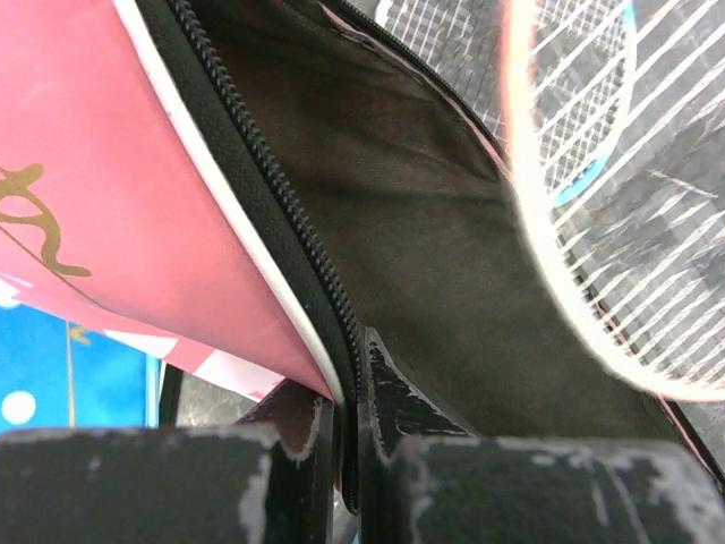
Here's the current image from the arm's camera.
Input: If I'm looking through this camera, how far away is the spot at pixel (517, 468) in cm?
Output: 3.2
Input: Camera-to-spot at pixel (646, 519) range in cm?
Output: 3.0
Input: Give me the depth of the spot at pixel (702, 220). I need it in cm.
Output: 38.6
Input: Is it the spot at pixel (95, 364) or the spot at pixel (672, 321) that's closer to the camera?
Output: spot at pixel (95, 364)
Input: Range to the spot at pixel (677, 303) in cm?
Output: 37.7
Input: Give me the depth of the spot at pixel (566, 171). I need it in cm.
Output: 35.3
